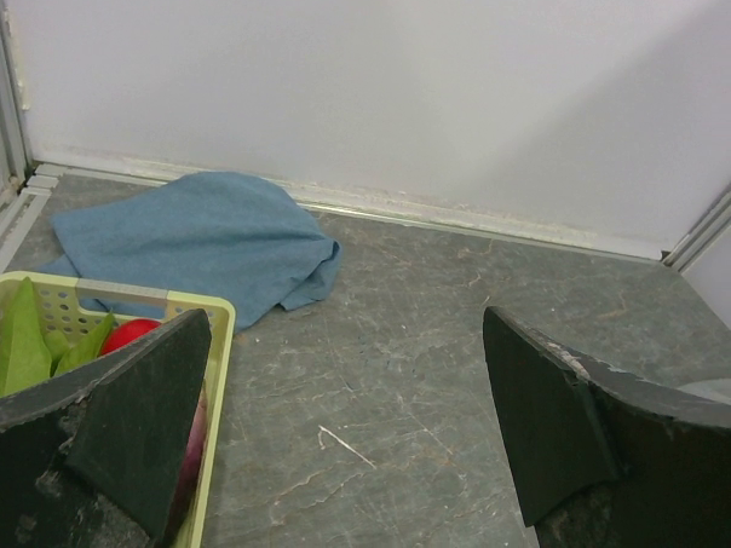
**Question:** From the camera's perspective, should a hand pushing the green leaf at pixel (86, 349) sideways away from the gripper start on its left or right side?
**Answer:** right

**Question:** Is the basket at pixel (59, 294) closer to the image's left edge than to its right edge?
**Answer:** yes

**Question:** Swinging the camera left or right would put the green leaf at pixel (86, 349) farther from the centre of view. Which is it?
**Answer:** right

